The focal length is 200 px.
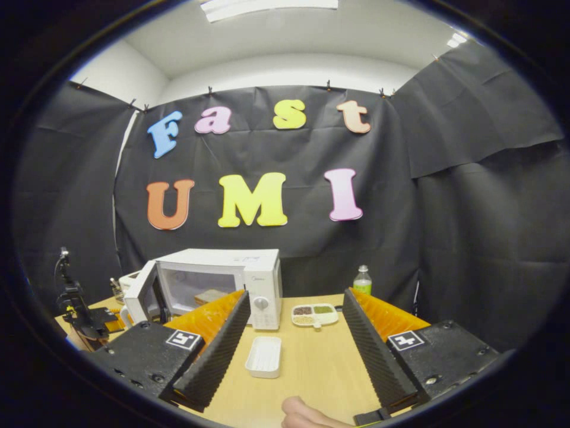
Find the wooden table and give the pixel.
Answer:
(313, 362)

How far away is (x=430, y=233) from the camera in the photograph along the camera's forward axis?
73.5cm

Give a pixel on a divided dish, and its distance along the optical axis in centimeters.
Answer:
[314, 313], 56.7 centimeters

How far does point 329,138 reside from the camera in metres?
0.956

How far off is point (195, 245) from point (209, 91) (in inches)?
44.47

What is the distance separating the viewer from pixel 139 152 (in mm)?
827

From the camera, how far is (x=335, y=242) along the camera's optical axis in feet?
2.911

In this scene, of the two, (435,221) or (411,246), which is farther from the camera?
(411,246)

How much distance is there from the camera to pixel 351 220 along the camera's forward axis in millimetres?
897

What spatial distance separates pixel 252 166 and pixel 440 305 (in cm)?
127.5

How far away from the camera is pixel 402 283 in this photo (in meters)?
0.815

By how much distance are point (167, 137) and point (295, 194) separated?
878 millimetres

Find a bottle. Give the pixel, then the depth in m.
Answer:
(362, 279), 0.534 m

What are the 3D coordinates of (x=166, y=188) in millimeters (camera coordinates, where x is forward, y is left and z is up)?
(894, 658, 165)

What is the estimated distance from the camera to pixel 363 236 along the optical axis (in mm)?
879

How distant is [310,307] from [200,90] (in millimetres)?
1593

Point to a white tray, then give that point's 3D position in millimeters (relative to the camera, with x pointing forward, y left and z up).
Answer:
(264, 356), at (311, 51, -367)

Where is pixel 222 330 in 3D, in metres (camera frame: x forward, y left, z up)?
(0.079, 0.034, -0.070)

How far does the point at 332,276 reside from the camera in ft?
2.843

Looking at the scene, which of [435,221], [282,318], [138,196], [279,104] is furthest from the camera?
[279,104]

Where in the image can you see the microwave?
(218,285)

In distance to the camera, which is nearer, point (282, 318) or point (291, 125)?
point (282, 318)
